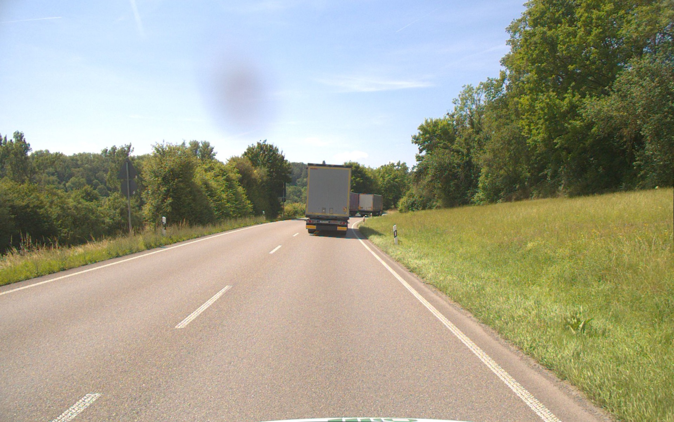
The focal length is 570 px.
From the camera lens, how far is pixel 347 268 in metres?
15.1

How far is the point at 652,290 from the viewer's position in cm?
909

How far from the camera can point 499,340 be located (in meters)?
6.80

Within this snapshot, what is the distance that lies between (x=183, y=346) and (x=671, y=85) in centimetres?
3412

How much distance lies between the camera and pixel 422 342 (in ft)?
21.8

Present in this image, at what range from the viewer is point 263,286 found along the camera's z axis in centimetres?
1114

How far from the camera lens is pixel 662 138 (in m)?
32.1

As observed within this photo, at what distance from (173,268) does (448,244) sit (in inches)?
473

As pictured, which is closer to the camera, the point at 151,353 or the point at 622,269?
the point at 151,353

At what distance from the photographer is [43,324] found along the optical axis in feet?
23.9

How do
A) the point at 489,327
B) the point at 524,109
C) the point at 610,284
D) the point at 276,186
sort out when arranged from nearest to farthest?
the point at 489,327 → the point at 610,284 → the point at 524,109 → the point at 276,186

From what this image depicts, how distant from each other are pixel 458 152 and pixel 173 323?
65340 mm

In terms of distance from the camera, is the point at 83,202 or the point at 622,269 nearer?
the point at 622,269

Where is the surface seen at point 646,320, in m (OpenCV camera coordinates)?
(4.23, 1.50, 7.91)

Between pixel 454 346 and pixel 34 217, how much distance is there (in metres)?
57.4

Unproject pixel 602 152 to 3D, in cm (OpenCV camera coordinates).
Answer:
(1948, -392, 4240)

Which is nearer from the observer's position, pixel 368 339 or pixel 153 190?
pixel 368 339

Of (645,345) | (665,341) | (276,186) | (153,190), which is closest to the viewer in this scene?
(645,345)

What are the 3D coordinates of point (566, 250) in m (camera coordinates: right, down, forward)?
(5.47, 1.00, 13.82)

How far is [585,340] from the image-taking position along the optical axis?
5.86 m

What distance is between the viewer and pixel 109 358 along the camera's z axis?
5.76 m

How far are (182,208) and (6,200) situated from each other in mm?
27950

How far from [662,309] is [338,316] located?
15.3 ft
